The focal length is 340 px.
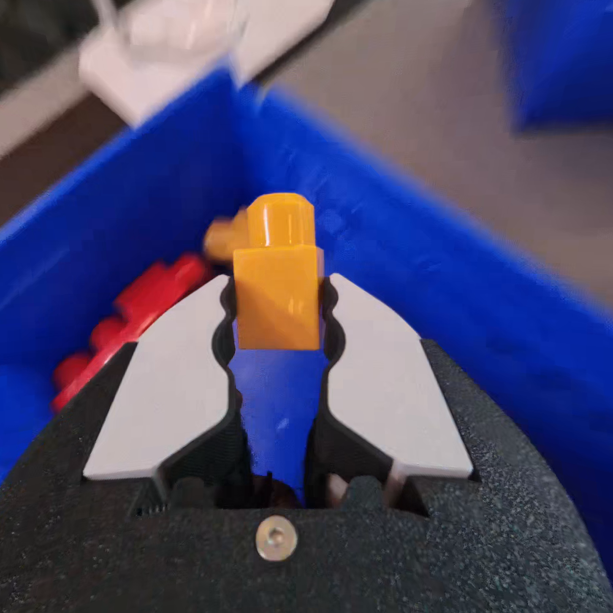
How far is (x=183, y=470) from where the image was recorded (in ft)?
0.210

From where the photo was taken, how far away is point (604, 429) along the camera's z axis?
0.153 m

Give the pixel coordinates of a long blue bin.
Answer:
(420, 247)

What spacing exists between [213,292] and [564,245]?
0.245m

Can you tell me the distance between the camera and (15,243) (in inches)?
5.81

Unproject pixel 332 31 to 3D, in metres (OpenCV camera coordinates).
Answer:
(0.021, -0.258, 0.318)

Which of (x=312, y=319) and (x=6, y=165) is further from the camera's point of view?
(x=6, y=165)

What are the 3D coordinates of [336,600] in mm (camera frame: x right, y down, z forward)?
(3, 38, 45)

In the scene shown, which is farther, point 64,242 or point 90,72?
point 90,72

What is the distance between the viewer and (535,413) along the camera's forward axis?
0.581ft

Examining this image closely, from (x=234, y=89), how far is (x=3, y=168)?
269 mm

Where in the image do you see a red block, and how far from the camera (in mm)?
(143, 313), 201 mm

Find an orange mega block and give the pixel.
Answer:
(277, 291)

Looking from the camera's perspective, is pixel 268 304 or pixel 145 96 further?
pixel 145 96

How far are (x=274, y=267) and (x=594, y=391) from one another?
0.438ft

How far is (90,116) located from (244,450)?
331 millimetres

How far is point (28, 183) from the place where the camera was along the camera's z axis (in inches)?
11.08

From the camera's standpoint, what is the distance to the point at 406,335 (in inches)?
3.84

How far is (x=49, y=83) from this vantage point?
1.046 ft

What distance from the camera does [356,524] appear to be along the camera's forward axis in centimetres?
5.2
